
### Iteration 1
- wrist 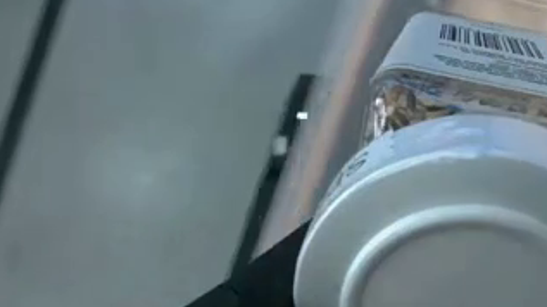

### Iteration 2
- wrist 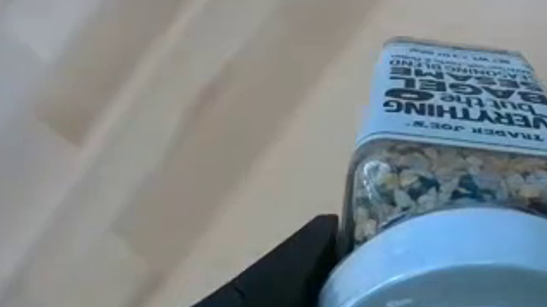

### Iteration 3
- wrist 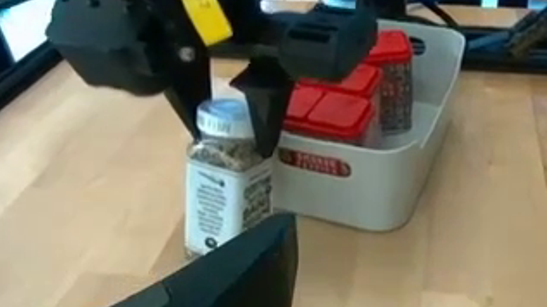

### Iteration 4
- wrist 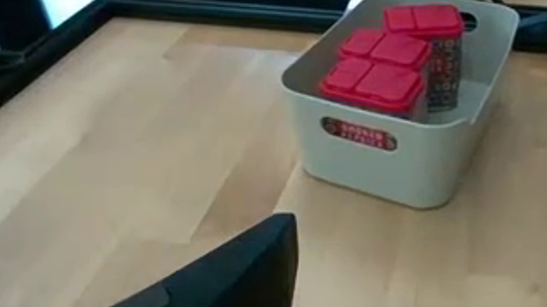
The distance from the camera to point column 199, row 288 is 7.7 centimetres.
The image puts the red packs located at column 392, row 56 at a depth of 39.4 centimetres.
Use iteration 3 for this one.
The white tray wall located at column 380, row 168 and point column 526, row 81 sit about 28.1 centimetres from each other.
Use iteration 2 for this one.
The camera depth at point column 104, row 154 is 35.4 centimetres.
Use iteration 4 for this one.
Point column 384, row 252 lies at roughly 36.8 centimetres from the camera.
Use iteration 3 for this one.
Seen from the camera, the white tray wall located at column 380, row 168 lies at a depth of 36.6 centimetres.
